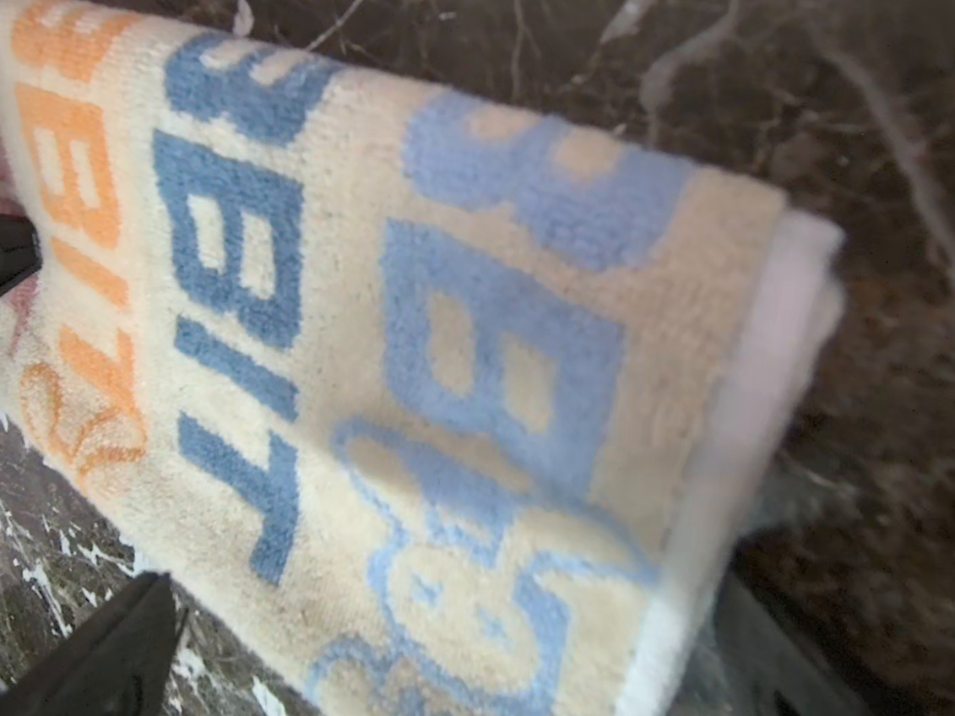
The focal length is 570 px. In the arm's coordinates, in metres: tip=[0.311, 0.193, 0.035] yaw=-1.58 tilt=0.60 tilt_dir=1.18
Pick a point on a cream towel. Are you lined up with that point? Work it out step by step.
Cream towel: at (407, 345)
Spot straight below the gripper: (482, 546)
Gap right in the picture ≈ -0.015 m
Gap up in the picture ≈ 0.035 m
Picture right, in the arm's axes = (cos(yaw), sin(yaw)) = (cos(-1.58), sin(-1.58)) = (-0.009, -1.000)
Picture up, in the arm's axes = (-sin(yaw), cos(yaw)) = (1.000, -0.009)
Move = gap right × picture right + gap up × picture up = -0.015 × (-0.009, -1.000) + 0.035 × (1.000, -0.009) = (0.035, 0.015) m
Target = tip + move = (0.311, 0.193) + (0.035, 0.015) = (0.346, 0.208) m
Length of the move = √(0.035² + 0.015²) = 0.038 m
Lined up (within 0.02 m)? 0.038 ≥ 0.02, so no
